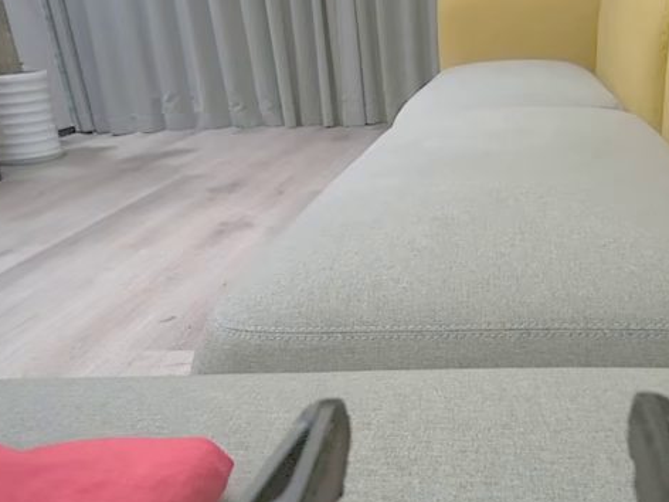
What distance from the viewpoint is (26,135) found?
11.039ft

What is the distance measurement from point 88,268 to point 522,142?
4.076ft

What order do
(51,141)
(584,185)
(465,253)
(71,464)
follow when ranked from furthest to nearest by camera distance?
(51,141) → (584,185) → (465,253) → (71,464)

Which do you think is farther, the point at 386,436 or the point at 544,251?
the point at 544,251

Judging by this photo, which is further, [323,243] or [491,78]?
[491,78]

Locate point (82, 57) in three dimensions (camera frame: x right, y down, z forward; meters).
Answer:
(-1.242, -0.960, 4.052)

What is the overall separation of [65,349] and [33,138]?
217.2cm

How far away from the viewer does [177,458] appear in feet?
0.90

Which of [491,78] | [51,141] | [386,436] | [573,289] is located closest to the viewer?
[386,436]

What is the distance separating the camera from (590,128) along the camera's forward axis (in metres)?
1.18

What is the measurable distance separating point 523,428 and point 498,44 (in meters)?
2.58

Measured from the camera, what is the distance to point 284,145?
3399mm

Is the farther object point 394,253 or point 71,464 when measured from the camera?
point 394,253

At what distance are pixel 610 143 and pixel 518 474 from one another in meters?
0.89

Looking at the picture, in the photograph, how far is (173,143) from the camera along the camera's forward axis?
142.08 inches

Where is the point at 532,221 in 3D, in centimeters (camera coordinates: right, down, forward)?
(19.6, -3.1, 68.7)

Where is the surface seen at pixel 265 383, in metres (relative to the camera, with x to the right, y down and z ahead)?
(-0.040, 0.079, 0.424)

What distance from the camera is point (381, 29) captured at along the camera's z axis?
3650mm

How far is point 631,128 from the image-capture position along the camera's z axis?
1.20 m

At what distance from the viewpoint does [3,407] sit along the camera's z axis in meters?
0.43

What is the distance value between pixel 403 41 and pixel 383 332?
327.2 cm

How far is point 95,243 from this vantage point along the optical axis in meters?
2.13

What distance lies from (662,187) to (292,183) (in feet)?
6.28
